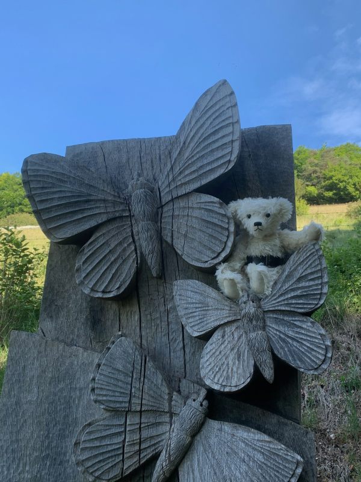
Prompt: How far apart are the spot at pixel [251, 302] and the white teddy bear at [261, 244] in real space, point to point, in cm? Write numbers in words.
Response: Thirteen centimetres.

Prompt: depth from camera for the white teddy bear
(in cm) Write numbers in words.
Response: One hundred seven centimetres.

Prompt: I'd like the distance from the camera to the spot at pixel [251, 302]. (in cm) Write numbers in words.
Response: One hundred centimetres.

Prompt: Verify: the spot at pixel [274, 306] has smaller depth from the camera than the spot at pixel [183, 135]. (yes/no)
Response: Yes.

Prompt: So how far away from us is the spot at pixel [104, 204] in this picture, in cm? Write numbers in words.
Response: One hundred seventeen centimetres.

